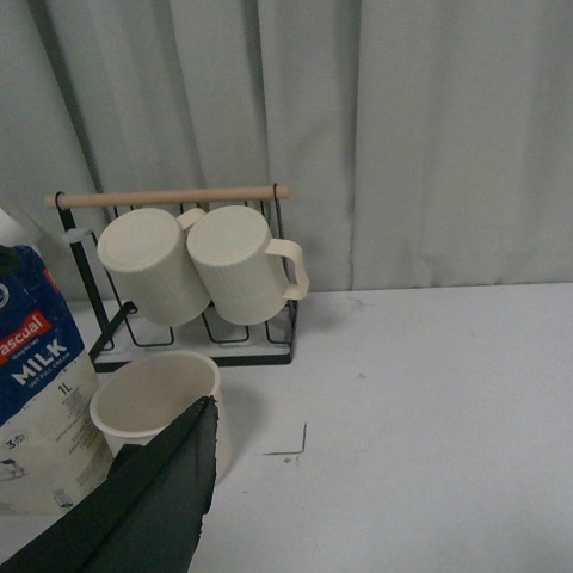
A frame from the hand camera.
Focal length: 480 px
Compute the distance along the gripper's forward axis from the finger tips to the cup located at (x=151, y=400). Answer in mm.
Approx. 225 mm.

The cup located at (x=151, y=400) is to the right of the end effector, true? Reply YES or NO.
NO.

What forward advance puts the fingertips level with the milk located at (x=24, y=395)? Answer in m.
Approx. 0.150 m.

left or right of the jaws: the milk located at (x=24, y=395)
Left.

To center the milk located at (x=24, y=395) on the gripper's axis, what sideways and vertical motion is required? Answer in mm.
Left 217 mm; down 137 mm.

